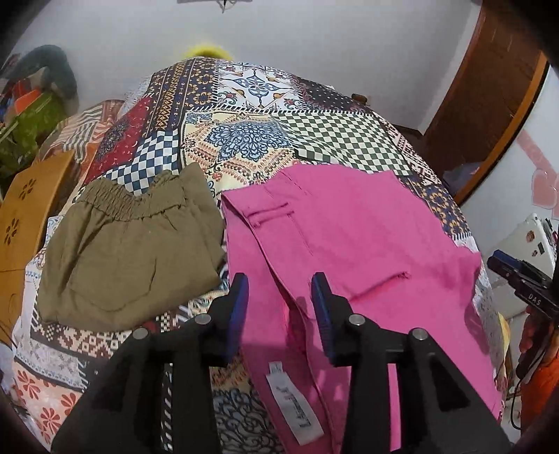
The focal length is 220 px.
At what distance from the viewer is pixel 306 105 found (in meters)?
0.437

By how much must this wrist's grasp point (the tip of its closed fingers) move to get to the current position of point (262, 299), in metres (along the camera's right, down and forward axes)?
(-0.014, 0.022, 0.026)

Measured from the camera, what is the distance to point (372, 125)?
1.437 feet

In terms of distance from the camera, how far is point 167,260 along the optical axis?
0.603ft

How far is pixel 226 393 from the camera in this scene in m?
0.117

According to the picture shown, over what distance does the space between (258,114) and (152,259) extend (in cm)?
34.6

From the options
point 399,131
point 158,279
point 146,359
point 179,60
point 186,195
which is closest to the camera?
point 146,359

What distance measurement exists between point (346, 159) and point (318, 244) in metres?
0.227

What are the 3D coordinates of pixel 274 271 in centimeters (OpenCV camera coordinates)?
(-0.5, 3.7, 16.8)

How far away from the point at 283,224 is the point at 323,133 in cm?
27.7

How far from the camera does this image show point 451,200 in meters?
0.331

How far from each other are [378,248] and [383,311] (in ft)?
0.230

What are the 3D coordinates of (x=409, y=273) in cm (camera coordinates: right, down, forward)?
(13.8, 5.2, 19.6)

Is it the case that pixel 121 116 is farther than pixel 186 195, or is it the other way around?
pixel 121 116

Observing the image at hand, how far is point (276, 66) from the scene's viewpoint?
3.572 feet

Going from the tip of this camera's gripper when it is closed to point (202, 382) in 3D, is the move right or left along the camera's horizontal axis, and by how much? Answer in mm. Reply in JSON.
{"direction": "left", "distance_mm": 23}

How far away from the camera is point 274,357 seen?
0.132 metres

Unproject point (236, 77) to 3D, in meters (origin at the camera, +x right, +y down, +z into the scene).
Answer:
(-0.105, -0.355, 0.422)

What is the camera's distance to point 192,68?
39.7 cm

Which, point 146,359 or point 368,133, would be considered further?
point 368,133

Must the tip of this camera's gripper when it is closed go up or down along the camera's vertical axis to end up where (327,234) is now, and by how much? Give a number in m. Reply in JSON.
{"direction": "up", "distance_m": 0.025}

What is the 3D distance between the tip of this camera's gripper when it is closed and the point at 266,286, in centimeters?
3.7

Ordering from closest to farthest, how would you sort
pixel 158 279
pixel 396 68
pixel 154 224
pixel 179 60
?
pixel 158 279 < pixel 154 224 < pixel 179 60 < pixel 396 68

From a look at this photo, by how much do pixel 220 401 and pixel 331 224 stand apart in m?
0.191

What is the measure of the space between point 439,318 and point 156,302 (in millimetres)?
283

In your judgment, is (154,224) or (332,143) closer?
(154,224)

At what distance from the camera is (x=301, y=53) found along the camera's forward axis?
103.3 centimetres
